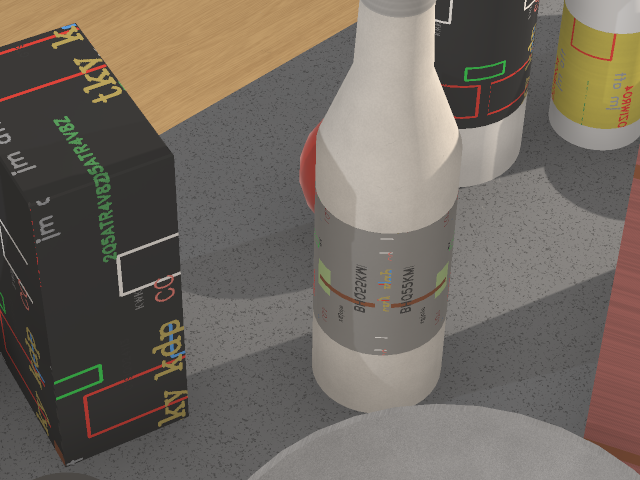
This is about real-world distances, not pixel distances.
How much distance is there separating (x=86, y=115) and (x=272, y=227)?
202 millimetres

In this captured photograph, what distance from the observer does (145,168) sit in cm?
69.0

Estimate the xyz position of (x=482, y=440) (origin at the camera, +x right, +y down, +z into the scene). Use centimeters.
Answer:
(6.6, 8.1, 72.7)

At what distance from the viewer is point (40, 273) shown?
2.290 feet

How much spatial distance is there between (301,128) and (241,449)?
21.6 centimetres

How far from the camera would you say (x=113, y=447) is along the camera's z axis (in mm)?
793

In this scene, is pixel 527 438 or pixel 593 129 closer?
pixel 527 438

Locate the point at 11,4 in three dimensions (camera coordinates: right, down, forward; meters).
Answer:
(-0.392, -0.300, 2.278)

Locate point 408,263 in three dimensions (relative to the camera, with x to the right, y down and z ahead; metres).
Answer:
(0.037, 0.010, 0.743)

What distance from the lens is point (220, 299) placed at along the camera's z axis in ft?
2.815

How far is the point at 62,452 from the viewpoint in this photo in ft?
2.556

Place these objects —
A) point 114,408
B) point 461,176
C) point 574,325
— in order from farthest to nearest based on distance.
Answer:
1. point 461,176
2. point 574,325
3. point 114,408

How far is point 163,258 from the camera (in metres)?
0.729

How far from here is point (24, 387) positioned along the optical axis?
806mm

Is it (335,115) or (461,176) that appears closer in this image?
(335,115)

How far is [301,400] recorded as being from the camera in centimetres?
81.5

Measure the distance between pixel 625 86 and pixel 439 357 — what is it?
192 millimetres

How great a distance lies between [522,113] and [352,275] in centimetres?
20.0

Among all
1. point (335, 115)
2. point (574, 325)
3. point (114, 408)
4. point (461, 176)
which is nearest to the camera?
point (335, 115)

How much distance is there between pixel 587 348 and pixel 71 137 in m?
0.278

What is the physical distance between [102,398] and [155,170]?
123 mm

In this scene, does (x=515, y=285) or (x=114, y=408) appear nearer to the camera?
(x=114, y=408)

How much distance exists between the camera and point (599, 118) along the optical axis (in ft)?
3.025
